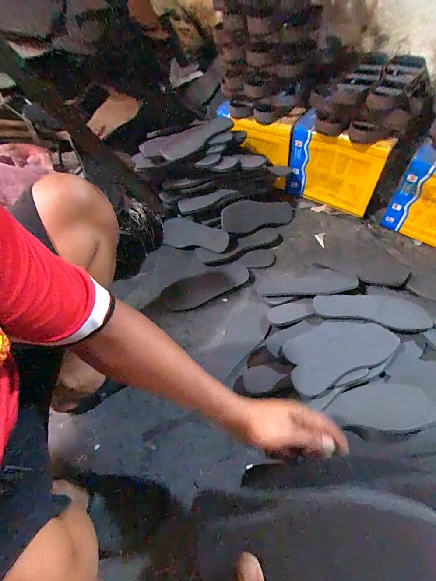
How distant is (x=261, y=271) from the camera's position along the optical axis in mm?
794

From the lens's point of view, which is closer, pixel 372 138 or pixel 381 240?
pixel 372 138

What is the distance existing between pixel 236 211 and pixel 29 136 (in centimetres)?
63.7

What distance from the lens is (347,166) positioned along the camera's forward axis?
2.489ft

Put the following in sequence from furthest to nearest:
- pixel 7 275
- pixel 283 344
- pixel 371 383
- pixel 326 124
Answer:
pixel 326 124
pixel 283 344
pixel 371 383
pixel 7 275

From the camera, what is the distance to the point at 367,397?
0.52 meters

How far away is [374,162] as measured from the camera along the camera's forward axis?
71.0cm

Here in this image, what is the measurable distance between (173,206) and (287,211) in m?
0.36

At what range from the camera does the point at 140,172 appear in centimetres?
75.5

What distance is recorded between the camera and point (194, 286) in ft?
2.56

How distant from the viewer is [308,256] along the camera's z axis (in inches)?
31.72

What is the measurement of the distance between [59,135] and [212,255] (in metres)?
0.54

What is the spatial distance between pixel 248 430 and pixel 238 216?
1.999 ft

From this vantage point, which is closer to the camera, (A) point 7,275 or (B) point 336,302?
(A) point 7,275

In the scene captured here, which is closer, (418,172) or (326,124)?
(418,172)

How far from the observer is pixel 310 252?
2.678ft

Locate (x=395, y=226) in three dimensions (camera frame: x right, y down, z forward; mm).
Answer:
(498, -178, 772)

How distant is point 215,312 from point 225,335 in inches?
3.14

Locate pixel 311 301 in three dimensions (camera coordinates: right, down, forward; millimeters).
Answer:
(225, 27, 660)

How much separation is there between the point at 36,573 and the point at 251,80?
3.428ft

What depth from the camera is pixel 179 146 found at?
0.82 meters

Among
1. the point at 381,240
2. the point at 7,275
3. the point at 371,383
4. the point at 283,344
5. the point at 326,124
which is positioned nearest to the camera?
the point at 7,275

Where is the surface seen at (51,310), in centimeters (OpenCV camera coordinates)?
(-16.1, 1.9, 26.8)
